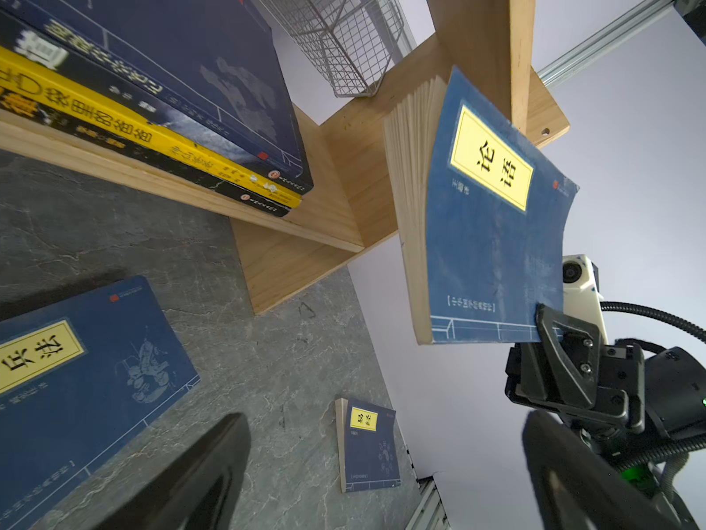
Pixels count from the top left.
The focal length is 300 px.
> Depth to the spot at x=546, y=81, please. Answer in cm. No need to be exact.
Roughly 70 centimeters from the viewpoint.
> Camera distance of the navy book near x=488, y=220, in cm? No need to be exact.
Roughly 18 centimeters from the viewpoint.
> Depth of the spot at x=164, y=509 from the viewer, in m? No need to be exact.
About 0.07 meters from the camera.
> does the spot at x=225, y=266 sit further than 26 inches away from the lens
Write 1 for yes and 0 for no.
0
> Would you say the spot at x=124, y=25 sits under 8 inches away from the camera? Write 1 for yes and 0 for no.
1
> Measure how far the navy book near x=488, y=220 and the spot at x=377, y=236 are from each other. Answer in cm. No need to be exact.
Somewhere around 22 centimeters.
